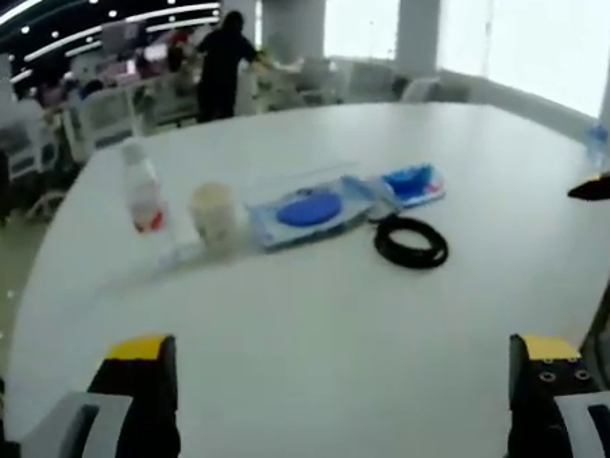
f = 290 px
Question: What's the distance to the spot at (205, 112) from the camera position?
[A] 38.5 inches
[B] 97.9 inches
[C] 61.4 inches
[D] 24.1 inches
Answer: B

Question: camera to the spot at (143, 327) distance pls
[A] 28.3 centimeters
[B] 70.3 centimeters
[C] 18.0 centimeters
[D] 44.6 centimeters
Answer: A

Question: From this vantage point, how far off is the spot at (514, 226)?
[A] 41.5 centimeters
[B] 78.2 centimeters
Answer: A

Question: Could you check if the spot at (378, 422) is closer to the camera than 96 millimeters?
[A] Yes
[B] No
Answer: B

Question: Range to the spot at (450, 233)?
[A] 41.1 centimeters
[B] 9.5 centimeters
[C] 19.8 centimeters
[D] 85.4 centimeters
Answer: A

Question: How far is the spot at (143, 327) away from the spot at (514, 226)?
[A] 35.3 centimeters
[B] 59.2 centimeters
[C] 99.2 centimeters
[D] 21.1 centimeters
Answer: B

